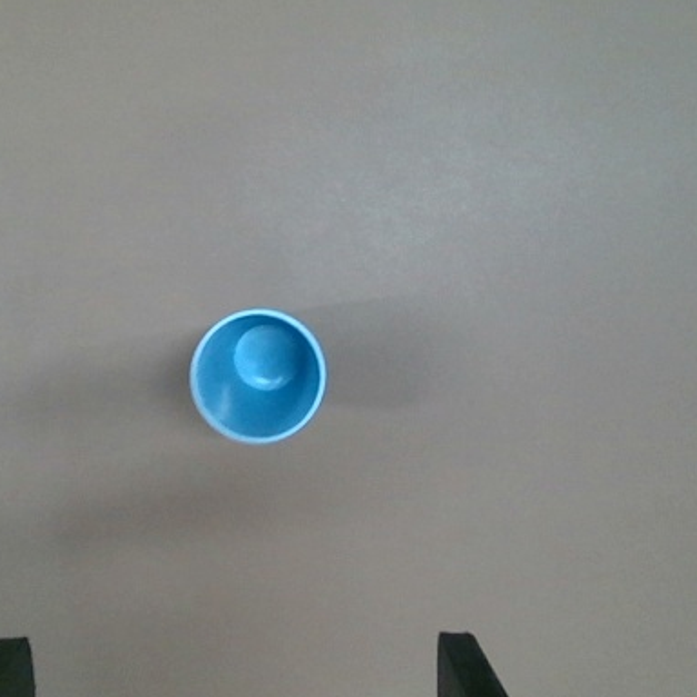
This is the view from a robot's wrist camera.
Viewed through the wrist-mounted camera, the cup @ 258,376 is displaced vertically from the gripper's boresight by 3.1 cm up.
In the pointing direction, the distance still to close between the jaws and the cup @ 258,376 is 35.9 cm.
